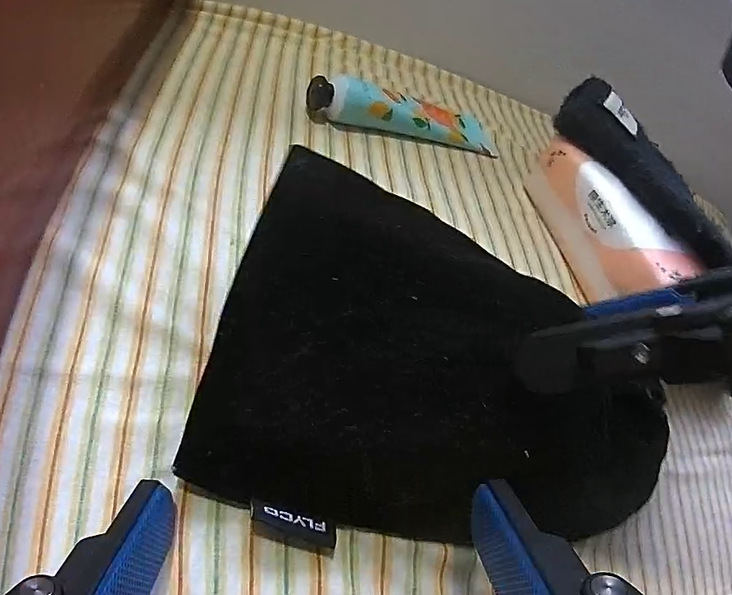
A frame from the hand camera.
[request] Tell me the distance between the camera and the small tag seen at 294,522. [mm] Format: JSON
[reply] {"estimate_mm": 115}
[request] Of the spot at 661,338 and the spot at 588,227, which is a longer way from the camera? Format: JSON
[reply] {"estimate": "spot at 588,227"}
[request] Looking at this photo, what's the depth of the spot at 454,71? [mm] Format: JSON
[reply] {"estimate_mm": 321}
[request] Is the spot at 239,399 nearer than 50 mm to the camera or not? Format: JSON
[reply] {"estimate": false}
